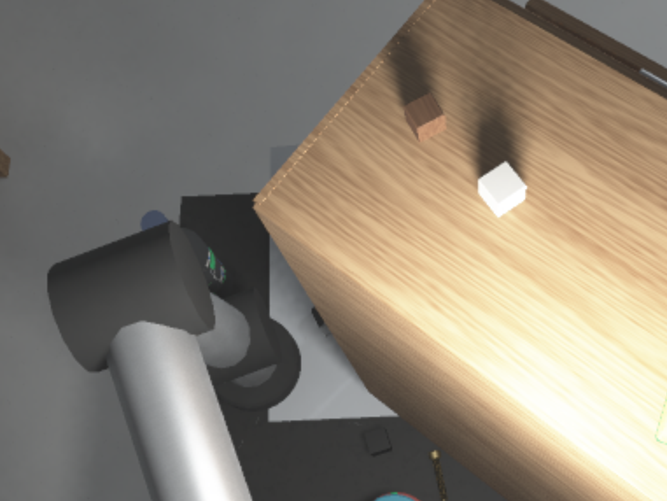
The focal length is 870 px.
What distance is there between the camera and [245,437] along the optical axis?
1.127 metres

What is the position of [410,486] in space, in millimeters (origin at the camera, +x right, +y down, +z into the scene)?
(96, 292, 1072)

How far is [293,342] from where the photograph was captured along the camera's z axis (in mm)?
1125

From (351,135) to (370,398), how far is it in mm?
609

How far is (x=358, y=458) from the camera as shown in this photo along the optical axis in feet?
3.591

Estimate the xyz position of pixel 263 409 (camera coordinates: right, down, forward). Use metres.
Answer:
(-0.090, 0.205, 1.122)

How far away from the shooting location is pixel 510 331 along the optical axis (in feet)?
1.663

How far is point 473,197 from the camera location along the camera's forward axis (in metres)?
0.540

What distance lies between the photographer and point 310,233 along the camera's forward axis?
0.549 meters

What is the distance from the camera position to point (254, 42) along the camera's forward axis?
2129 millimetres

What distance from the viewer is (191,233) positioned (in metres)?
1.072

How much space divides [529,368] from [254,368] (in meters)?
0.551

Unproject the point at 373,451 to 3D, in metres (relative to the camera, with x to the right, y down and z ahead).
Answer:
(0.050, 0.247, 1.068)

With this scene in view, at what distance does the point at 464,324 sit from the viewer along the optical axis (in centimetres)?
51.3
